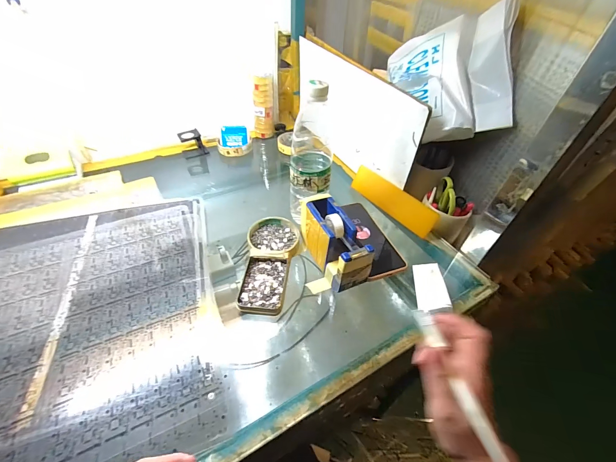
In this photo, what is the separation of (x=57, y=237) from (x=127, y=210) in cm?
10.4

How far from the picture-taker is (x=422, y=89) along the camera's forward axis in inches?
18.53

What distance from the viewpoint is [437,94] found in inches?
17.61

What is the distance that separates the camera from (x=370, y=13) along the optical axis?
2.167 ft

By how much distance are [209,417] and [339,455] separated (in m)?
0.829

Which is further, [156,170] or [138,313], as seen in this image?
[156,170]

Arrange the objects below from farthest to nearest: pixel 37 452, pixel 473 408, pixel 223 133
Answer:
pixel 223 133
pixel 37 452
pixel 473 408

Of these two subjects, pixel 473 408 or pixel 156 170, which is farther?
pixel 156 170

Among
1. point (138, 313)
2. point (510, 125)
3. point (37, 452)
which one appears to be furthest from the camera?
point (510, 125)

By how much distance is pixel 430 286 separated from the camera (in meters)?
0.381

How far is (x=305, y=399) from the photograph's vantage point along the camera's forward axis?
1.009ft

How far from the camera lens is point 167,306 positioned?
1.187 ft

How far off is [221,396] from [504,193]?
1.420 feet

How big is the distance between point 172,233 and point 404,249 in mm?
453

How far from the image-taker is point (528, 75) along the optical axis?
390 millimetres

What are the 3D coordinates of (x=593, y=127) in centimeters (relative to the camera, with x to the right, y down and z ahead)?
(31.0, -11.3, 30.3)

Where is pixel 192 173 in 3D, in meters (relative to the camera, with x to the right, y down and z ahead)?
(-0.287, -0.143, 0.693)

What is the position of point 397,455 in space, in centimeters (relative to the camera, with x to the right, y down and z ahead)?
(29.0, 72.7, 90.1)

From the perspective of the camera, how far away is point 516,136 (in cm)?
41.9

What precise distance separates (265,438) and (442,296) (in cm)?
26.7

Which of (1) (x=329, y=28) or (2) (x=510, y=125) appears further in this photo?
(1) (x=329, y=28)

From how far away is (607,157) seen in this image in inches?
12.80

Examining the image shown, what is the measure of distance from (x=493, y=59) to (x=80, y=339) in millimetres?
656
